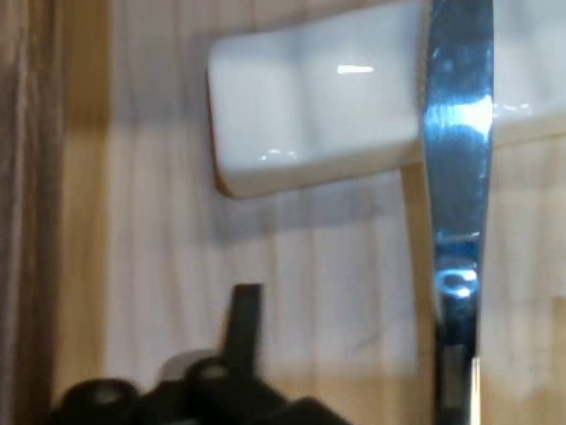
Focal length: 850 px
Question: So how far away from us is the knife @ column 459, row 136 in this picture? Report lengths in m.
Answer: 0.218 m

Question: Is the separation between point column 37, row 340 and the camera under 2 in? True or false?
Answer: false

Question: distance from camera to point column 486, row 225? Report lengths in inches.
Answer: 8.7 in

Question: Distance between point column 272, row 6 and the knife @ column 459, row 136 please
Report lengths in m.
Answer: 0.073 m

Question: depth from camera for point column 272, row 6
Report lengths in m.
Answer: 0.252 m

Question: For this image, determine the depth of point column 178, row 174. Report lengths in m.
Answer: 0.248 m

